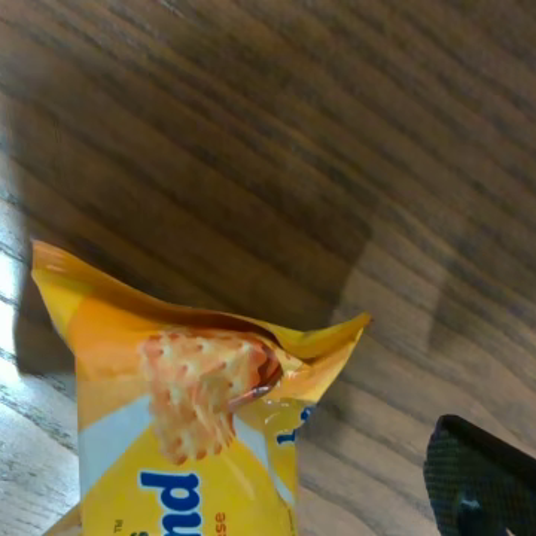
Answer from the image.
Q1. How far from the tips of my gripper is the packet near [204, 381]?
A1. Roughly 2.2 centimeters.

